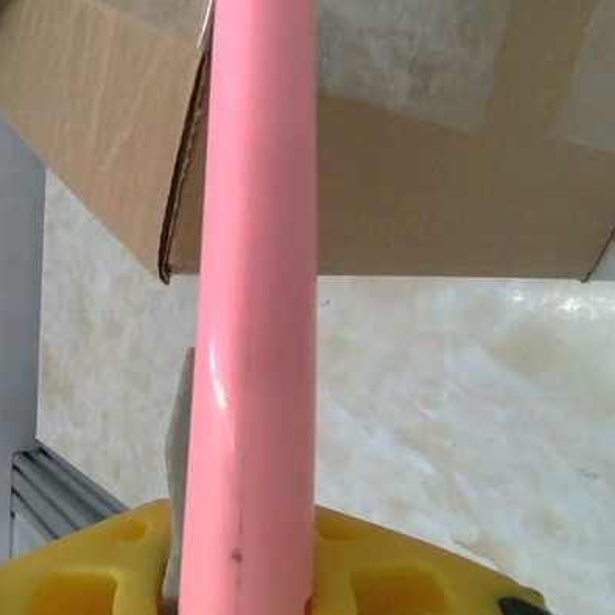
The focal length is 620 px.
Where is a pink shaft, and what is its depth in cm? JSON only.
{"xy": [248, 506], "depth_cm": 5.8}
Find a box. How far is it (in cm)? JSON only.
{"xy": [511, 67], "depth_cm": 13.8}
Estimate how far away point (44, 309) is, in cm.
65.9
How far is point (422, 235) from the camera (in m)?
0.152
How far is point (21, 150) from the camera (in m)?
0.728
